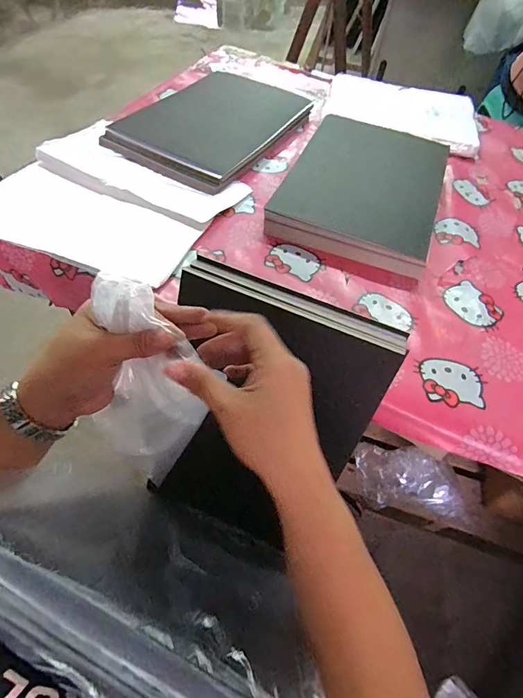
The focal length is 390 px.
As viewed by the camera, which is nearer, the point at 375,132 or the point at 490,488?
the point at 375,132

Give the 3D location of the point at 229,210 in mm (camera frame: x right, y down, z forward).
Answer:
(-53, -228, 638)

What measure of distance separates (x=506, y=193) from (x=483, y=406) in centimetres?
52.3

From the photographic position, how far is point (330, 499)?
273 millimetres

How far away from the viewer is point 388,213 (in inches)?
24.46

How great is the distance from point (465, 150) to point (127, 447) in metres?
0.85

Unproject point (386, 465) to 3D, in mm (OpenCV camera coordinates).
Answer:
(293, 275, 909)

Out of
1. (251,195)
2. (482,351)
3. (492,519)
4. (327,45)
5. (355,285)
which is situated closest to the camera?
(482,351)

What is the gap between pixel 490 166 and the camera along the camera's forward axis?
2.633ft

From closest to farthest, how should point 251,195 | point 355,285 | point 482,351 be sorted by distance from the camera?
point 482,351, point 355,285, point 251,195

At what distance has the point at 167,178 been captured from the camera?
0.67m

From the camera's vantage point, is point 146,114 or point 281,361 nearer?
point 281,361

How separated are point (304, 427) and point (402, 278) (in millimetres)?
391

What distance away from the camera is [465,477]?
1027mm

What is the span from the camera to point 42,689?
0.730ft

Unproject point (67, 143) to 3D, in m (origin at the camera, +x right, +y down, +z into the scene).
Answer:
(-0.340, -0.361, 0.679)

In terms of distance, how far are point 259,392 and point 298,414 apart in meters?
0.03

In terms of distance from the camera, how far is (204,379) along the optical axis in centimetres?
26.7

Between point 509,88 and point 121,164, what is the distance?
50.78 inches

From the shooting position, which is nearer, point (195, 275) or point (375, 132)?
point (195, 275)

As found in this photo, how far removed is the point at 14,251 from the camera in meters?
0.54

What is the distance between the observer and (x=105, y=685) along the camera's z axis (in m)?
0.22

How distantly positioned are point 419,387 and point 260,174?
491 millimetres
